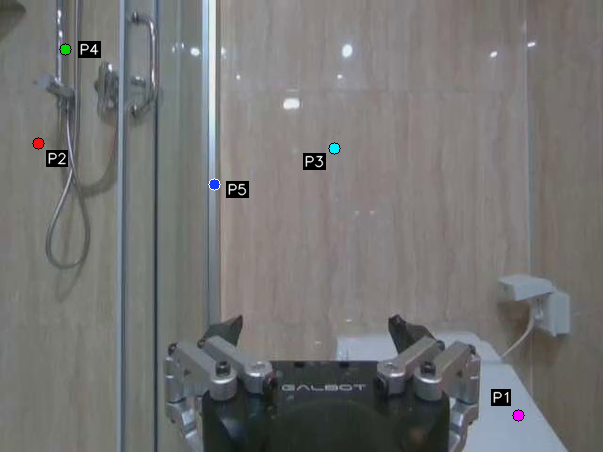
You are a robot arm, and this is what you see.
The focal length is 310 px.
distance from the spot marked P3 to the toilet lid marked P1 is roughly 73.5 cm
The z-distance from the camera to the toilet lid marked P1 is 67.0 cm.
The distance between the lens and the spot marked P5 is 97.0 cm.
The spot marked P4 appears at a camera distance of 90.5 cm.
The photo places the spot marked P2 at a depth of 94.6 cm.
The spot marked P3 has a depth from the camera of 103.0 cm.
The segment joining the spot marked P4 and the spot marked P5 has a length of 52.8 cm.
